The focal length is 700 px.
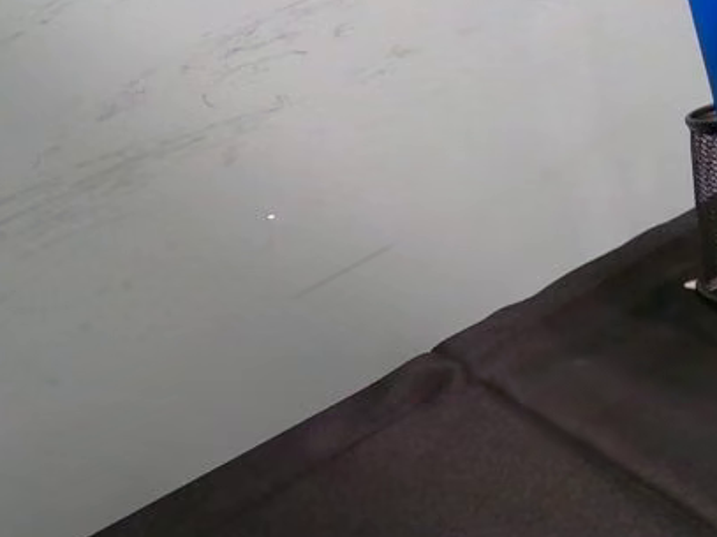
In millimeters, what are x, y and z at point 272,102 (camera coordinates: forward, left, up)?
(674, 84, 159)

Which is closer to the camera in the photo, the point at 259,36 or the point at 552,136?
the point at 259,36

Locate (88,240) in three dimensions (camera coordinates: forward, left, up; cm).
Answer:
(63.2, 25.2, 2.6)

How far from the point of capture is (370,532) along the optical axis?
0.33 metres

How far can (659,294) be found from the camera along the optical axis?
1.401 feet

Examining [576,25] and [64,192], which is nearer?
[64,192]

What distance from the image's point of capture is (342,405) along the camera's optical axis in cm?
43.2

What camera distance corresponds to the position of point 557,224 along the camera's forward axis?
0.86m

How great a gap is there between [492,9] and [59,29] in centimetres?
43.2

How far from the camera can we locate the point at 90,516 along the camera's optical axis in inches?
27.59

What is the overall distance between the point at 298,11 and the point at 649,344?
450 millimetres

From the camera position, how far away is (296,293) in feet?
2.41

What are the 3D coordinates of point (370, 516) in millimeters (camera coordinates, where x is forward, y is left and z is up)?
(337, -6, -122)

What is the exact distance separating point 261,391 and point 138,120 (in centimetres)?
31.1

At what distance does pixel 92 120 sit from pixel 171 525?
15.14 inches

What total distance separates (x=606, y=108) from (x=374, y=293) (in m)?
0.35

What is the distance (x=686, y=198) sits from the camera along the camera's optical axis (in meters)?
0.94

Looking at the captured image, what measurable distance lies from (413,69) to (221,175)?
0.743ft

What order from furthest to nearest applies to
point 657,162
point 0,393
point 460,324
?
point 657,162, point 460,324, point 0,393

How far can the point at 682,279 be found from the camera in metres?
0.43

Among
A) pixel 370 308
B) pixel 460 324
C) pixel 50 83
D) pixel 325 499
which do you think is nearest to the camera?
pixel 325 499

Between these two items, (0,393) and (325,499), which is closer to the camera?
(325,499)

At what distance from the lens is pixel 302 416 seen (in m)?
0.78
